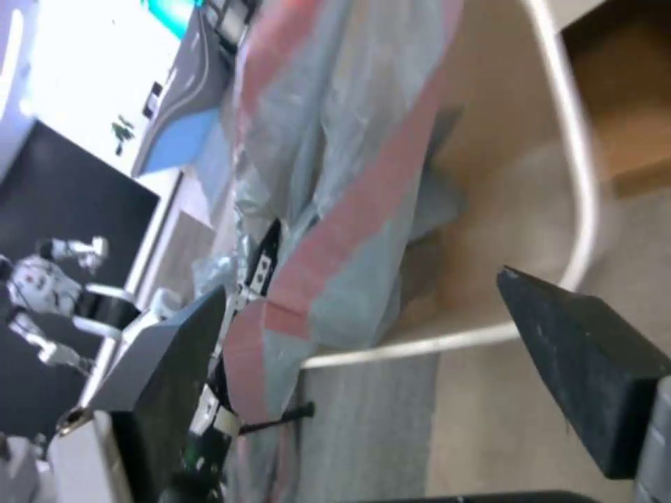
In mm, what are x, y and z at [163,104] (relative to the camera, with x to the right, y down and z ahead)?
(-2362, -1519, 4675)

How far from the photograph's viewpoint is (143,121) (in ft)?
16.029

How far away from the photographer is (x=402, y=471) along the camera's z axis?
0.621 meters

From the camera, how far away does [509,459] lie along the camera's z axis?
0.504 metres

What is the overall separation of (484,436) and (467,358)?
109 mm

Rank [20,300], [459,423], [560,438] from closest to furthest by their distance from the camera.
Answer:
[560,438]
[459,423]
[20,300]

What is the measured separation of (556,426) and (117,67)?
224.53 inches

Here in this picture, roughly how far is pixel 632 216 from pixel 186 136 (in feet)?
17.520

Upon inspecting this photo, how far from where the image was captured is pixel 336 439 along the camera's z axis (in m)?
0.785

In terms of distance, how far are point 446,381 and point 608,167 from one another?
360 millimetres

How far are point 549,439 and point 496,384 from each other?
9.7cm

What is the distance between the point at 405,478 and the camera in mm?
610

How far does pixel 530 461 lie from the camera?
1.582ft

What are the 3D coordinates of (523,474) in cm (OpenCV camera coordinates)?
(26.9, 24.0, 48.3)

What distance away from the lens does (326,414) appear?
2.772 ft

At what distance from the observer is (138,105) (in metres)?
4.819

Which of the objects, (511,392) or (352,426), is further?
(352,426)

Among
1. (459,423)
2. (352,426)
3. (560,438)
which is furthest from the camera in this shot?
(352,426)

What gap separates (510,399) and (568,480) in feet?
0.353

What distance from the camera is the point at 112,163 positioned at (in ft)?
15.886

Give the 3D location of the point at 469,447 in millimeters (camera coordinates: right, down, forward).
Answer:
(219, 241, 552)

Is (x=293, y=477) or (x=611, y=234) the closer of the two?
(x=611, y=234)

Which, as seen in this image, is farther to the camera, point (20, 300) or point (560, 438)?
point (20, 300)
